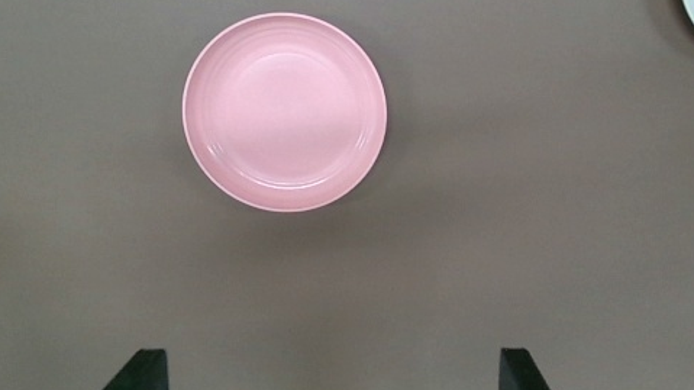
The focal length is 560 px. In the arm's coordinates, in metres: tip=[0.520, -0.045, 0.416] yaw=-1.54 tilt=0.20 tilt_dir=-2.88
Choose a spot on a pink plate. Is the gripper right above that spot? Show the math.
Pink plate: pixel (284, 99)
Spot straight below the gripper: (340, 94)
Error right in the image ≈ -0.056 m
Error up in the image ≈ -0.003 m
Image right, in the arm's axes = (cos(yaw), sin(yaw)) = (cos(-1.54), sin(-1.54)) = (0.031, -1.000)
Image up, in the arm's axes = (-sin(yaw), cos(yaw)) = (1.000, 0.031)
Move = error right · image right + error up · image up = -0.056 · (0.031, -1.000) + (-0.003) · (1.000, 0.031) = (-0.005, 0.056) m
Target = tip + move = (0.520, -0.045) + (-0.005, 0.056) = (0.515, 0.011) m
Length of the move = √((-0.005)² + 0.056²) = 0.056 m
Lined up (within 0.02 m)? 0.056 ≥ 0.02, so no
